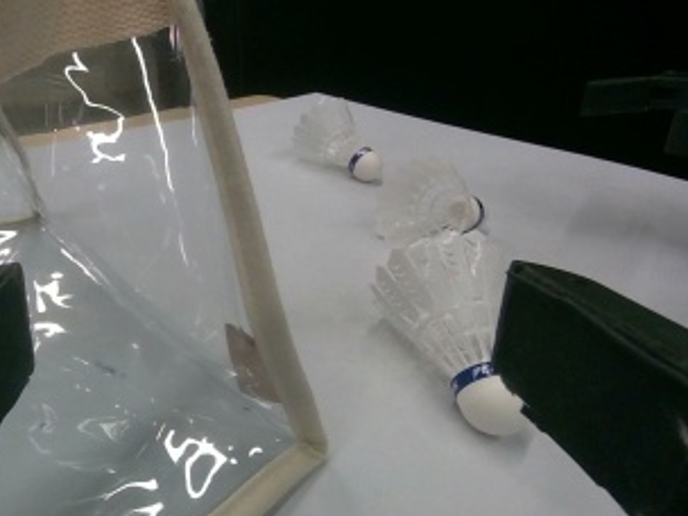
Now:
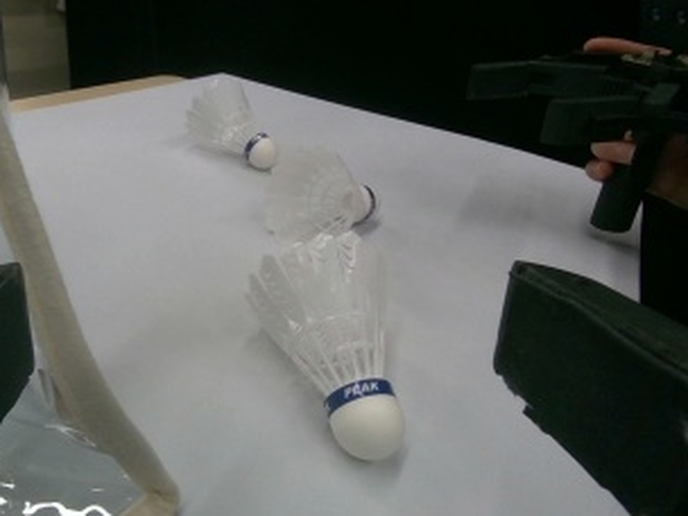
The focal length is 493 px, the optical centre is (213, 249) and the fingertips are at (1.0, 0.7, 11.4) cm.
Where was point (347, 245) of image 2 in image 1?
[472, 241]
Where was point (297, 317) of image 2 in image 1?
[425, 305]
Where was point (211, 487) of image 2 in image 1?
[352, 445]
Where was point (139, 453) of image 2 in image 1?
[304, 399]
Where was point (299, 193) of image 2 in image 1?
[408, 202]
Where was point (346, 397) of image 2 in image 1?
[475, 375]
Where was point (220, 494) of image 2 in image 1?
[361, 452]
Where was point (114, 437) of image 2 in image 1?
[289, 380]
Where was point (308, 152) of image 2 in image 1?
[421, 164]
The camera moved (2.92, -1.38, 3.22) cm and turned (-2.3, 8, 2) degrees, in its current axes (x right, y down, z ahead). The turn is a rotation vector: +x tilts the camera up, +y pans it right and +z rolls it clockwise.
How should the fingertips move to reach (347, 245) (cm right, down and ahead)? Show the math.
Match in image 1: (472, 241)
Lens distortion: small
Without the rotation = (472, 241) rotated by (2.3, -8, -2) degrees = (389, 215)
Disparity in x = 389 - 347 = 42 px
Pixels from centre = 389 - 213 = 176 px
Depth = (focal length × move right - pixels from centre × move ahead) / disparity = (493 × 2.92 - 176 × 3.22) / 42 = (1439.56 - 566.72) / 42 = 872.84 / 42 = 20.8 cm
Right of the camera = (x - centre x) × depth / focal length = (347 - 213) × 20.8 / 493 = 5.7 cm
Down from the camera = (y - centre y) × depth / focal length = (245 - 249) × 20.8 / 493 = -0.2 cm
From the fingertips = (right, down, depth) - fingertips = (5.7, -0.2, 20.8) - (1.0, 0.7, 11.4) = (4.7, -0.9, 9.4) cm
If I closed now, would that point be between the fingertips? no
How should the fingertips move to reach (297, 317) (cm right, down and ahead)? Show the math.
Match in image 1: (425, 305)
Lens distortion: small
Without the rotation = (425, 305) rotated by (2.3, -8, -2) degrees = (348, 277)
Disparity in x = 348 - 297 = 51 px
Pixels from centre = 348 - 213 = 135 px
Depth = (focal length × move right - pixels from centre × move ahead) / disparity = (493 × 2.92 - 135 × 3.22) / 51 = (1439.56 - 434.7) / 51 = 1004.86 / 51 = 19.7 cm
Right of the camera = (x - centre x) × depth / focal length = (297 - 213) × 19.7 / 493 = 3.4 cm
Down from the camera = (y - centre y) × depth / focal length = (317 - 249) × 19.7 / 493 = 2.7 cm
From the fingertips = (right, down, depth) - fingertips = (3.4, 2.7, 19.7) - (1.0, 0.7, 11.4) = (2.4, 2.0, 8.3) cm
If I closed now, would that point be between the fingertips? no
